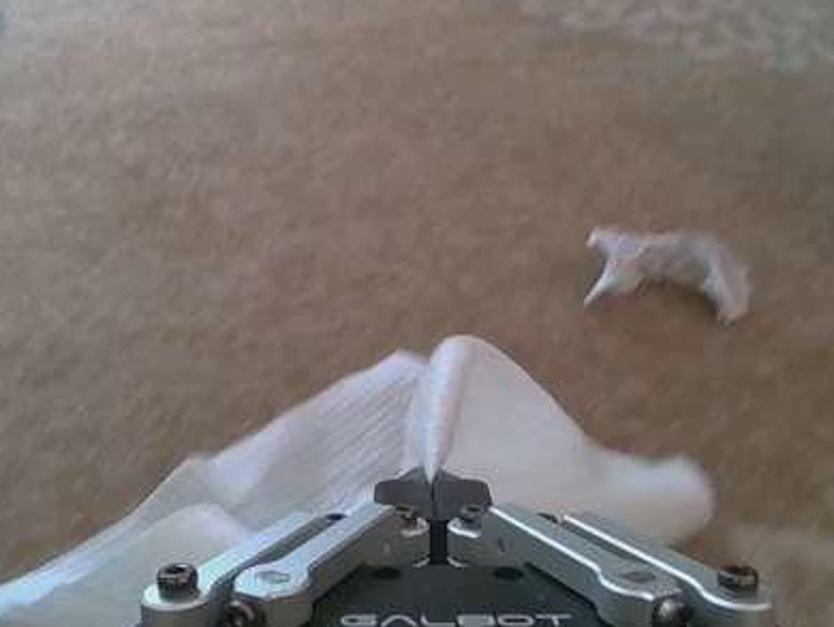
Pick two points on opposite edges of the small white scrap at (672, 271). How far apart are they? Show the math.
Physical span: about 6.3 cm
Edge pixels: (601, 262), (749, 282)
Span in pixels = sqrt((749 - 601)^2 + (282 - 262)^2) = 149 px
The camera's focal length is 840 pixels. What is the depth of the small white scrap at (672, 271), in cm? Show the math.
Distance = focal length * physical span / span in pixels = 840 * 6.3 / 149 = 35.5 cm
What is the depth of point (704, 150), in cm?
47.4
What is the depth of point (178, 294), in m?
0.35
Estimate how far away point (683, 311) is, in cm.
35.6
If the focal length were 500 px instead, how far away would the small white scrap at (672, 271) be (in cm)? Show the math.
Distance = focal length * physical span / span in pixels = 500 * 6.3 / 149 = 21.1 cm
